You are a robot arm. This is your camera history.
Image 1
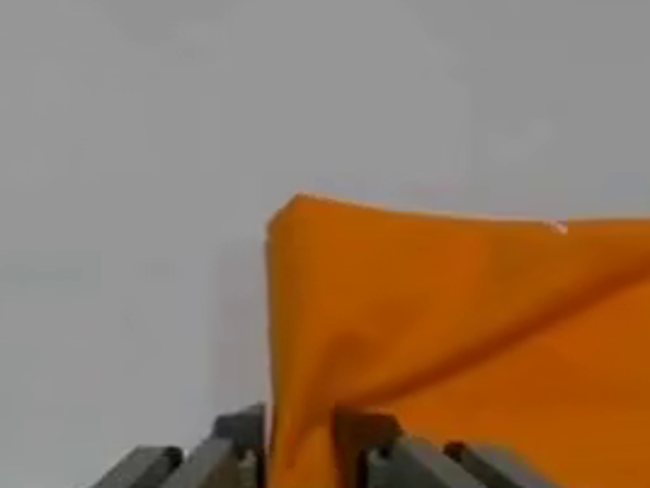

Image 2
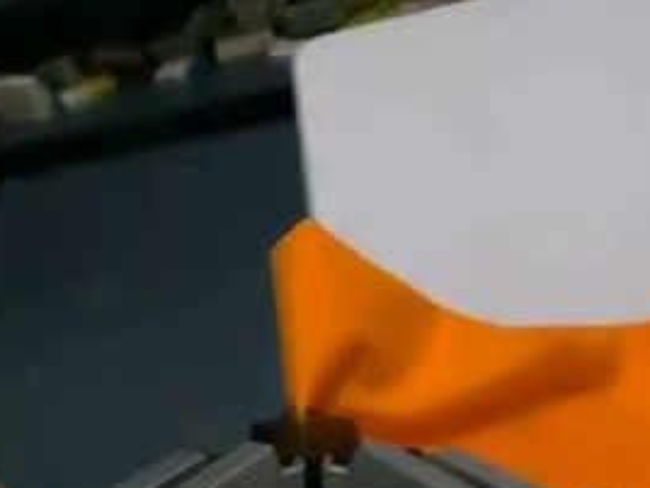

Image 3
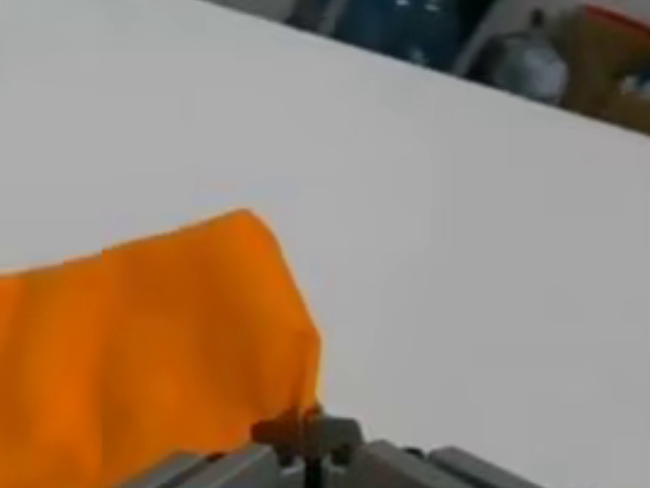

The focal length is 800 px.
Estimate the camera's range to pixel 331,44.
57.1 cm
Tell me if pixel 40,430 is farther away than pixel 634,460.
no
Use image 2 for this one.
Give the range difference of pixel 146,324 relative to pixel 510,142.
108.0 cm
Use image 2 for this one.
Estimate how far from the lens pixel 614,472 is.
30.3 cm
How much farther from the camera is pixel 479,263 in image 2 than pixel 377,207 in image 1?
13.7 cm
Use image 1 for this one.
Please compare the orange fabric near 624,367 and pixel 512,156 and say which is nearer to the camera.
the orange fabric near 624,367
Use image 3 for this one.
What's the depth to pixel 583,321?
48.8 cm
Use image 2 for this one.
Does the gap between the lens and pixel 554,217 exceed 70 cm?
no
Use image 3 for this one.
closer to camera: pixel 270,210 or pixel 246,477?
pixel 246,477
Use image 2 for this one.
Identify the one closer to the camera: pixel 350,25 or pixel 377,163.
pixel 377,163
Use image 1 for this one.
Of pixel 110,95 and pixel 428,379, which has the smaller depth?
pixel 428,379
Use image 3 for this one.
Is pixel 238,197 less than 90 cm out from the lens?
yes
